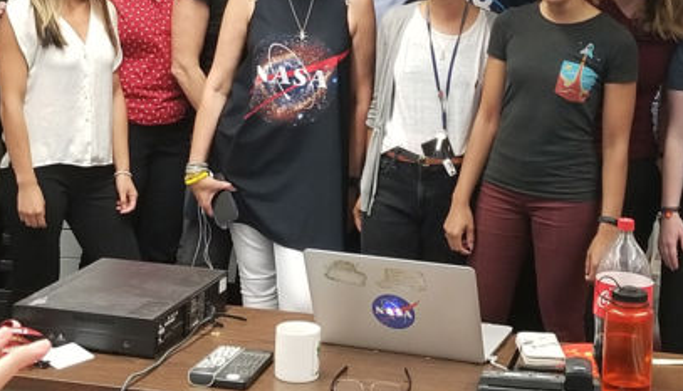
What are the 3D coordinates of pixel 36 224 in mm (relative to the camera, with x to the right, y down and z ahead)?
(-823, 76, 3704)

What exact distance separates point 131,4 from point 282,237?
833 millimetres

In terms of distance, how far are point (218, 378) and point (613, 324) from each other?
72 centimetres

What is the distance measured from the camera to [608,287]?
254 cm

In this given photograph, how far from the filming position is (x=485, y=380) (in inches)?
91.7

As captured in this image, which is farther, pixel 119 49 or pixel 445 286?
pixel 119 49

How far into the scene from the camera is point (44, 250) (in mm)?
3764

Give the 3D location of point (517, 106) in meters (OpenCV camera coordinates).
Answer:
(0.44, -0.22, 3.42)

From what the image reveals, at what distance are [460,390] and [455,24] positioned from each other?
1348mm

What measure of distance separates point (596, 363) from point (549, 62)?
103 centimetres

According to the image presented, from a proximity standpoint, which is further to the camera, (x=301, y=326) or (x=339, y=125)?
(x=339, y=125)

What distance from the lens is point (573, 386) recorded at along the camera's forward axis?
2.29 meters

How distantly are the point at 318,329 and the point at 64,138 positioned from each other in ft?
4.54

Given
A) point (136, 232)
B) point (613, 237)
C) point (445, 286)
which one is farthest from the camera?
point (136, 232)

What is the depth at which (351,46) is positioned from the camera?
370 cm

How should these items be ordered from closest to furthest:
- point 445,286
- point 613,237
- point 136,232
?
point 445,286, point 613,237, point 136,232

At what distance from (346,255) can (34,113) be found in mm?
1408

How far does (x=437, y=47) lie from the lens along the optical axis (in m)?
3.56

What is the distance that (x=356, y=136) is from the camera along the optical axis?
3.73 metres

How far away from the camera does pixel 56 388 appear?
99.6 inches

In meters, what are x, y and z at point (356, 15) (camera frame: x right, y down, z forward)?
(0.04, -0.48, 3.68)

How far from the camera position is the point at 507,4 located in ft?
12.5

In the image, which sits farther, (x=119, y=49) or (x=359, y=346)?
(x=119, y=49)
